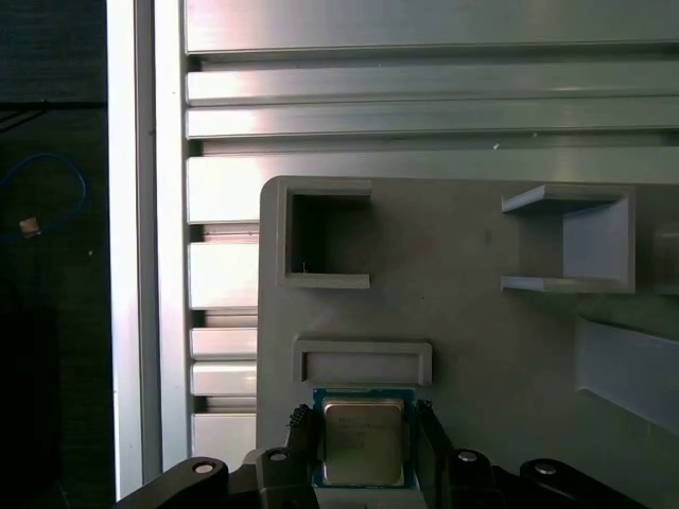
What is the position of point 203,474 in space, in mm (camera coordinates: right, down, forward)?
(-33, 52, 100)

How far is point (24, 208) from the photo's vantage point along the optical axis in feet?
3.524

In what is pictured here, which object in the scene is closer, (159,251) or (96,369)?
(159,251)

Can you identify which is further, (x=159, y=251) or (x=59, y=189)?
(x=59, y=189)

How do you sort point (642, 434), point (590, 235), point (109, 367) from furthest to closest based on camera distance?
point (109, 367) → point (642, 434) → point (590, 235)

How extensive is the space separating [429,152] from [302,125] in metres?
0.060

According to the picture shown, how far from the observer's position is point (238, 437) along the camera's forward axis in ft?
0.639

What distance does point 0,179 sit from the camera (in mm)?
1077

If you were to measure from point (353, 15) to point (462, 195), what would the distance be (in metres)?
0.099

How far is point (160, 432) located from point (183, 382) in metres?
0.027

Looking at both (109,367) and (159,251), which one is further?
(109,367)

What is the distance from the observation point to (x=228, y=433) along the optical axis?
0.195 meters

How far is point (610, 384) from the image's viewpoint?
0.165 metres

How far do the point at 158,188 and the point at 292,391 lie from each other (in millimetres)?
113

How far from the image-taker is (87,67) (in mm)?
1078

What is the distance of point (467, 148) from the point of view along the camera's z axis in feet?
0.636

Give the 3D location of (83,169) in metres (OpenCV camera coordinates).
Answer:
(-0.664, -0.234, 1.075)

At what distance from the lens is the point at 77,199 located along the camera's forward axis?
3.519 feet

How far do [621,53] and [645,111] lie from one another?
0.097ft

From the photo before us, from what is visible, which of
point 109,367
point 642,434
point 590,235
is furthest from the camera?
point 109,367

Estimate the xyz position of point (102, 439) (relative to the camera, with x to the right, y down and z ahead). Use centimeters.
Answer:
(-60.4, 45.8, 105.6)

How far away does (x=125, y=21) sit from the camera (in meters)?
0.196

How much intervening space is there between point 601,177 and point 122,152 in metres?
0.223
